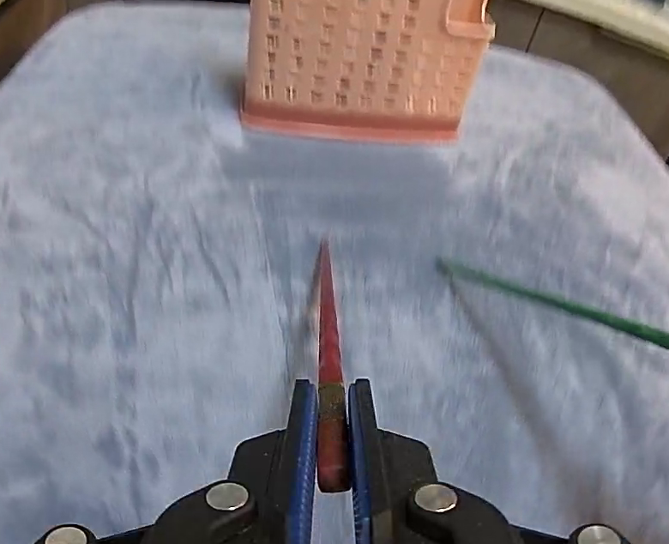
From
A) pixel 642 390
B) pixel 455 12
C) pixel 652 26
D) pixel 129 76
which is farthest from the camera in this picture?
pixel 652 26

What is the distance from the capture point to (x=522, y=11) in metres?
0.801

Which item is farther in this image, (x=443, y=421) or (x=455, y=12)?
(x=455, y=12)

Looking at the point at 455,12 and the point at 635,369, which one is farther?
the point at 455,12

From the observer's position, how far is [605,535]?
0.061 meters

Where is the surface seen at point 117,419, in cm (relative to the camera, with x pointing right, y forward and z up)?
(-10.4, 23.3, -7.1)

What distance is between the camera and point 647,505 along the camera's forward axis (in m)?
0.242

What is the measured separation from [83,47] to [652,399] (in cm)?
57.2

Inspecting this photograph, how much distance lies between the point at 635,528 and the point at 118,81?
505 mm

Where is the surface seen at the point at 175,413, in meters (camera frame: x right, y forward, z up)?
(-0.077, 0.241, -0.069)

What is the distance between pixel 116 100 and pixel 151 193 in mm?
126

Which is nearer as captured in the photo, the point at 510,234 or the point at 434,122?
the point at 510,234

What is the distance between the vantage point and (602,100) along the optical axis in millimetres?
584

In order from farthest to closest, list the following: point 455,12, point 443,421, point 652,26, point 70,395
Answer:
point 652,26 → point 455,12 → point 443,421 → point 70,395

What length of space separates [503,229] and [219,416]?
0.789ft

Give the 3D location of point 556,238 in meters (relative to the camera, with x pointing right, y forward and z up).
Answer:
(0.168, 0.375, 0.024)

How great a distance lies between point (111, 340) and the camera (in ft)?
0.852

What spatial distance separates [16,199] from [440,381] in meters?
0.294

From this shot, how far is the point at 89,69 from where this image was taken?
0.424 metres

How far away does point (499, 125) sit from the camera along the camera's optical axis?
0.470 m

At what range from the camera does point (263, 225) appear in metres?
0.333

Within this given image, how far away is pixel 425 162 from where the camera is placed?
40.6 centimetres

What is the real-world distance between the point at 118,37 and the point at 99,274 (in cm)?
31.7
